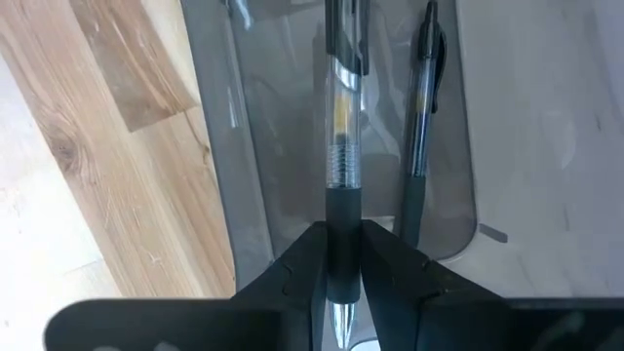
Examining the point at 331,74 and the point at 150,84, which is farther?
the point at 150,84

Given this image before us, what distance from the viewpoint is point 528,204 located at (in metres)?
0.184

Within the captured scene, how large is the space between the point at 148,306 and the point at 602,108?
23.9 centimetres

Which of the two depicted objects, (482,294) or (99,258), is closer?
(482,294)

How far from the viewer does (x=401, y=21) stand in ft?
0.554

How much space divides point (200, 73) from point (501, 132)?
0.557ft

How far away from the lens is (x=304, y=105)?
173mm

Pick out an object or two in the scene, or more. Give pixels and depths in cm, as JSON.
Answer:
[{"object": "pen", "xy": [340, 127], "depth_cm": 9.7}]

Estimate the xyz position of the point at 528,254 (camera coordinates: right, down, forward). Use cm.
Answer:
(12.9, 4.7, 18.7)

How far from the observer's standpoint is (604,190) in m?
0.185

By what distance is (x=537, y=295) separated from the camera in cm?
19.1

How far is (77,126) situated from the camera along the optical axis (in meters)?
0.171

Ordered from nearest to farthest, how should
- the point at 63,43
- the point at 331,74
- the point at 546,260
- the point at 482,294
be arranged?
the point at 482,294 → the point at 331,74 → the point at 63,43 → the point at 546,260

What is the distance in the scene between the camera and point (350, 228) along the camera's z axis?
100mm

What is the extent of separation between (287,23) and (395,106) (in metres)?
0.073

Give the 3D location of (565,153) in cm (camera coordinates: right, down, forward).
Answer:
(14.6, -1.4, 18.2)

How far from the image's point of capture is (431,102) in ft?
0.551

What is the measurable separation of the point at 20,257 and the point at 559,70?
322 mm
